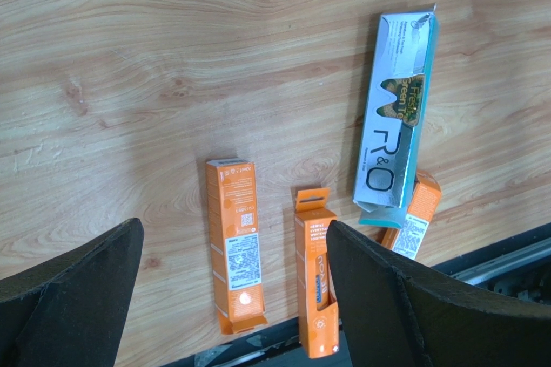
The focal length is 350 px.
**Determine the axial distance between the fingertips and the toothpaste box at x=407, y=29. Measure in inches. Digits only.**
9.6

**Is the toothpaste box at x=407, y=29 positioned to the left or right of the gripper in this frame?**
right

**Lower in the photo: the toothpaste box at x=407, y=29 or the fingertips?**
the fingertips

